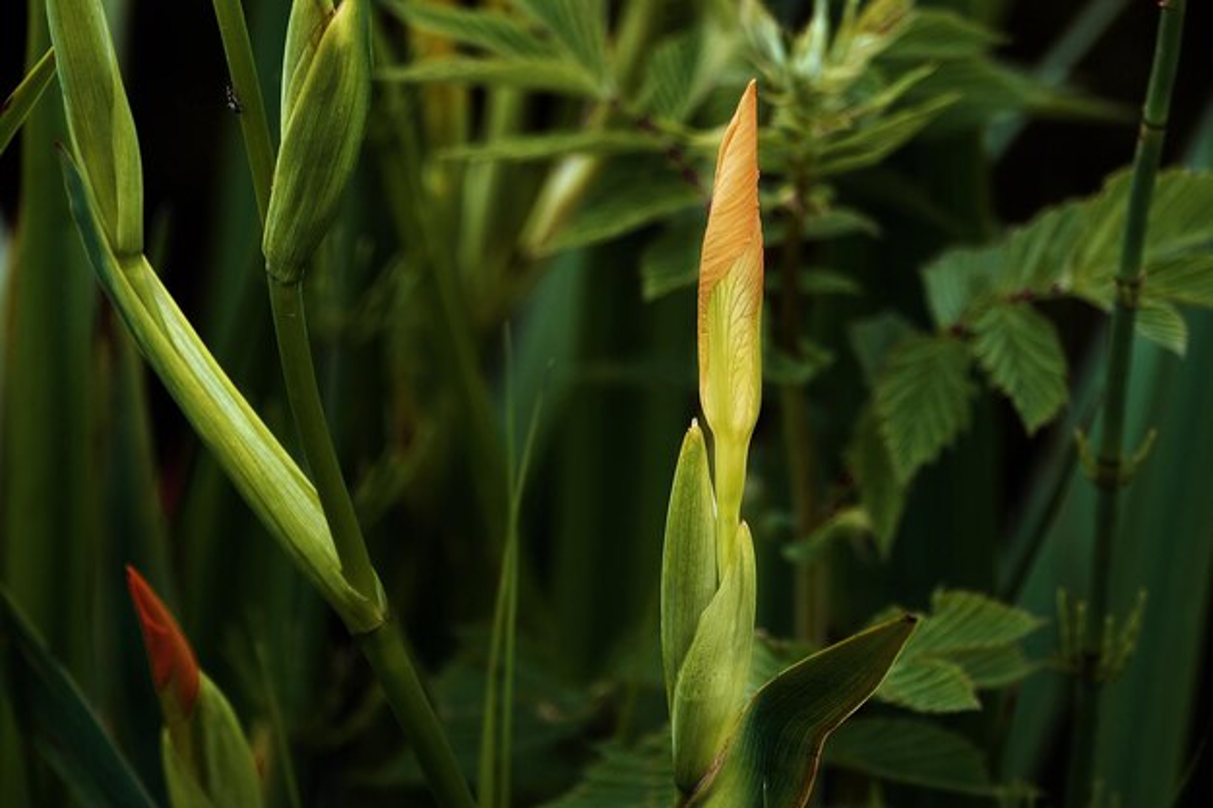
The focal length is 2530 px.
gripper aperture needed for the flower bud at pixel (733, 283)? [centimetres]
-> 1.0 cm
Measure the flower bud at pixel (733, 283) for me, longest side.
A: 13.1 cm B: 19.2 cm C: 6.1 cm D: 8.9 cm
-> C
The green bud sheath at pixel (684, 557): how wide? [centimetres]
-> 0.9 cm
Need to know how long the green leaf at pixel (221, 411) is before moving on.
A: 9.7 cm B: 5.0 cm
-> A
